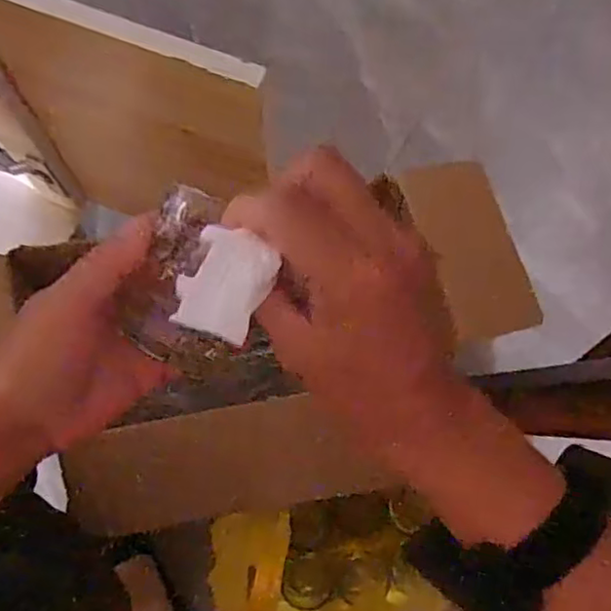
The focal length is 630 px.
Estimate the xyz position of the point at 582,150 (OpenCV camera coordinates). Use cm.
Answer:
(42.6, -23.3, 99.5)

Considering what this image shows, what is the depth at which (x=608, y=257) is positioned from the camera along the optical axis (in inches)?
35.86

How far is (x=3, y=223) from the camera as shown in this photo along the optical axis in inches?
32.14

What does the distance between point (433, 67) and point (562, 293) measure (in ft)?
1.366

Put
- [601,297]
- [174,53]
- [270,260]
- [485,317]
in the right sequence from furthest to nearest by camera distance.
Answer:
[601,297] > [485,317] > [174,53] > [270,260]

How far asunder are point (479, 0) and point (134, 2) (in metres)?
0.566

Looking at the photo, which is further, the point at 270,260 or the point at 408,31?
the point at 408,31

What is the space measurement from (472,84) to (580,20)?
222mm

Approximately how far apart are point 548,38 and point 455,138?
0.252 metres

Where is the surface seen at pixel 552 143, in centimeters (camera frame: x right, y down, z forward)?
(38.1, -24.4, 100.1)

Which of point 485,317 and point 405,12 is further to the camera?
point 405,12

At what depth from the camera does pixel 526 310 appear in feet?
1.934

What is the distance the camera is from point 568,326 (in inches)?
34.11

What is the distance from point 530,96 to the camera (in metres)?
1.030

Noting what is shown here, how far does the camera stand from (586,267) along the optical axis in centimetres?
90.5

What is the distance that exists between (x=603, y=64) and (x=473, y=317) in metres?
0.674

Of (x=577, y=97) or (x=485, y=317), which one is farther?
(x=577, y=97)

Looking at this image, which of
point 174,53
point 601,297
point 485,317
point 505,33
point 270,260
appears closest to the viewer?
point 270,260

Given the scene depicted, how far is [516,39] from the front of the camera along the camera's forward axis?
3.509 feet

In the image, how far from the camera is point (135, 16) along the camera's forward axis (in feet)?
3.593

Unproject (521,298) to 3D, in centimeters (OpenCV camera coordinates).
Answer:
(20.3, -0.5, 59.1)

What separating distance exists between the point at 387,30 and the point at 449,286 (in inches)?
24.26

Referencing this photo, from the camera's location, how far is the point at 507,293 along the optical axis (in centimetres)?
59.4
